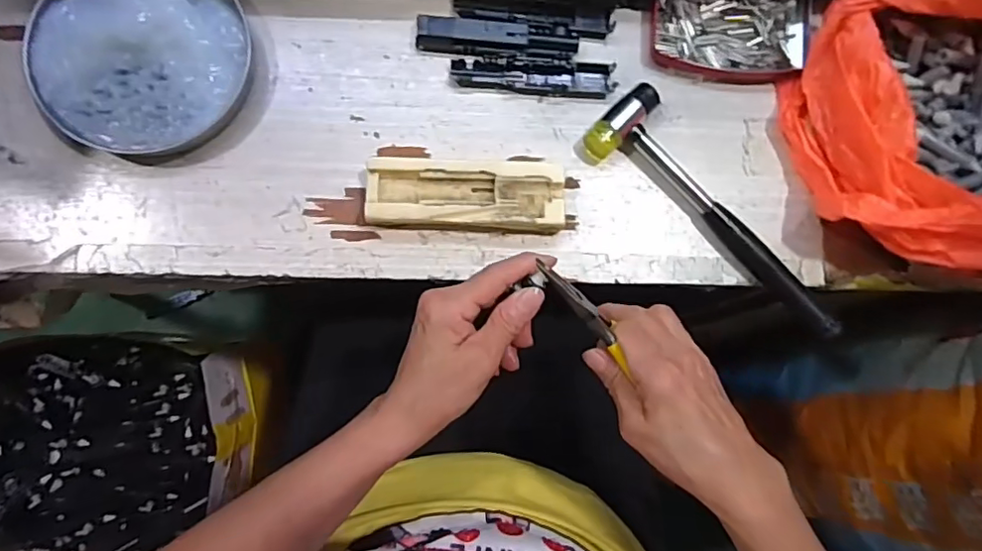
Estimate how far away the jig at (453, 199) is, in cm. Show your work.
Endpoints: (365, 190), (564, 198)
Actual span: about 14.1 cm
Apparent span = sqrt((564 - 365)^2 + (198 - 190)^2) = 199 px
Focal length: about 570 px
Distance from the camera = focal length * actual span / apparent span = 570 * 14.1 / 199 = 40.4 cm
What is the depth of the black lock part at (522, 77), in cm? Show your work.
Endpoints: (449, 74), (615, 82)
Actual span: about 12.3 cm
Apparent span = sqrt((615 - 449)^2 + (82 - 74)^2) = 166 px
Distance from the camera = focal length * actual span / apparent span = 570 * 12.3 / 166 = 42.2 cm
